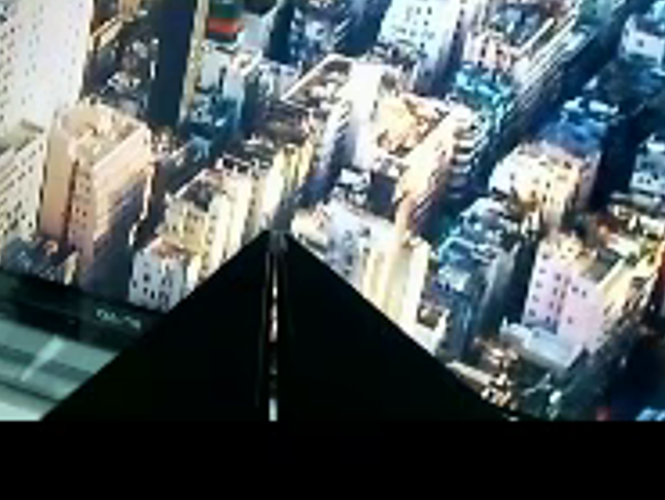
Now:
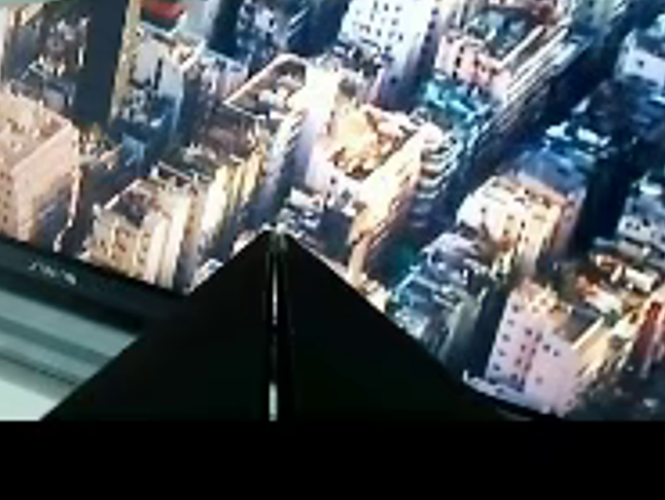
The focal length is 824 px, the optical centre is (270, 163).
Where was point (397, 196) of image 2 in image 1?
[435, 169]
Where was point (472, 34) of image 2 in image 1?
[494, 28]
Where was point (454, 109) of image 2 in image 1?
[482, 93]
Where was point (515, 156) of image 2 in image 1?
[538, 129]
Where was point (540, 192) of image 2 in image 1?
[561, 156]
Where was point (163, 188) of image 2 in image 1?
[228, 175]
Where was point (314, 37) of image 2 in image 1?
[357, 42]
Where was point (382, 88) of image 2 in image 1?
[418, 79]
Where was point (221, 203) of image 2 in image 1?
[279, 186]
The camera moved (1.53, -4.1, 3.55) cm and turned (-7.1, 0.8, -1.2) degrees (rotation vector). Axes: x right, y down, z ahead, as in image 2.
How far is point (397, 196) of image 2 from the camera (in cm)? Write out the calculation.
In image 1: (435, 169)
Lens distortion: small
Without the rotation = (435, 169) rotated by (7.1, -0.8, 1.2) degrees = (425, 70)
Shift in y = 70 − 196 = -126 px
Pixels from centre = 70 − 163 = -93 px
Depth = (focal length × move down − pixels from centre × move ahead) / shift = (824 × (-4.1) − (-93) × 3.55) / (-126) = (-3378.4 − (-330.15)) / (-126) = -3048.25 / (-126) = 24.2 cm
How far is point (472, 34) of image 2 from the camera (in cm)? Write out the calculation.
In image 1: (494, 28)
Lens distortion: small
Without the rotation = (494, 28) rotated by (7.1, -0.8, 1.2) degrees = (492, -74)
Shift in y = -74 − 34 = -108 px
Pixels from centre = -74 − 163 = -237 px
Depth = (focal length × move down − pixels from centre × move ahead) / shift = (824 × (-4.1) − (-237) × 3.55) / (-108) = (-3378.4 − (-841.35)) / (-108) = -2537.05 / (-108) = 23.5 cm
